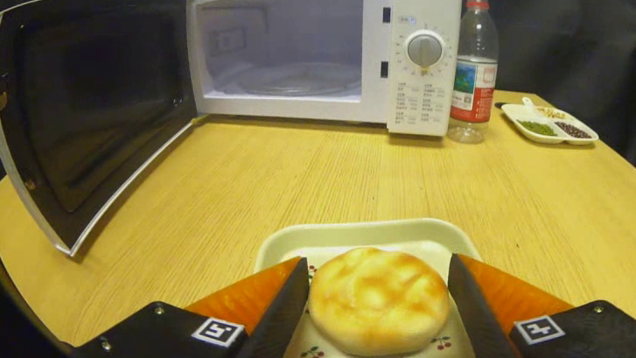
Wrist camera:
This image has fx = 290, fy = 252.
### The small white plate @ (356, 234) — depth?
Around 8.2 inches.

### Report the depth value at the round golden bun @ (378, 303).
I'd estimate 4.9 inches.

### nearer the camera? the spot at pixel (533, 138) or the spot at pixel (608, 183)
The closer one is the spot at pixel (608, 183).

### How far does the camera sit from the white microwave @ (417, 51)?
Somewhere near 10.8 inches.

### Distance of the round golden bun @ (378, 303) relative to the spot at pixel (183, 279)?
Roughly 6.8 inches.

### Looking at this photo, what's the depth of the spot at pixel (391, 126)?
13.9 inches or so.

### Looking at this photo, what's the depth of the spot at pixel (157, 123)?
Roughly 13.7 inches from the viewpoint.

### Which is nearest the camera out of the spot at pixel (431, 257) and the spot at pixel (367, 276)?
Going with the spot at pixel (367, 276).

